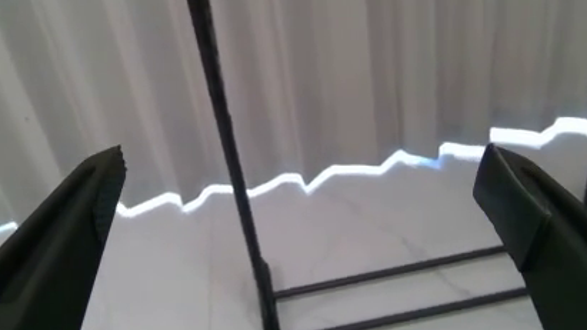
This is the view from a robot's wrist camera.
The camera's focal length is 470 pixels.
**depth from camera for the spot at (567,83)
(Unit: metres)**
1.517

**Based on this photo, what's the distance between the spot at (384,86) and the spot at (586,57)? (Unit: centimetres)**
63.5

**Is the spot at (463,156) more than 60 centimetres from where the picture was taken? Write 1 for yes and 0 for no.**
1

